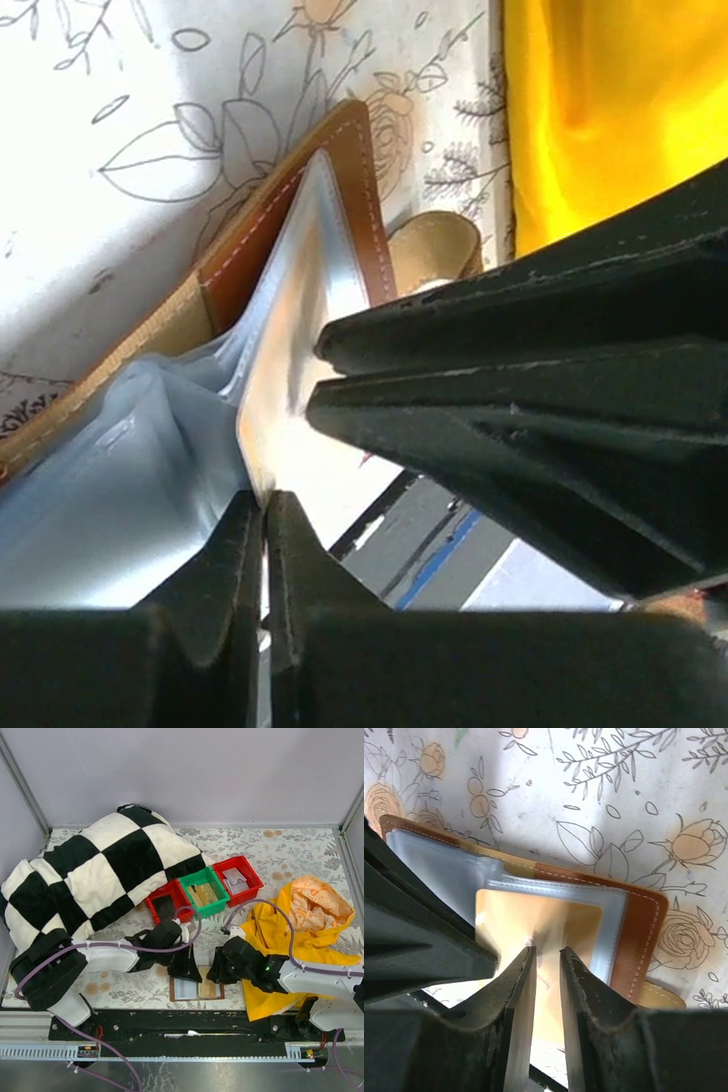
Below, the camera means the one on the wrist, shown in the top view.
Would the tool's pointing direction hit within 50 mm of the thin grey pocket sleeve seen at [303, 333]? yes
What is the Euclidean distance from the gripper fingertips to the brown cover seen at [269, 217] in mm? approximately 57 mm
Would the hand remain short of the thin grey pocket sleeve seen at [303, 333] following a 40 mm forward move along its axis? no
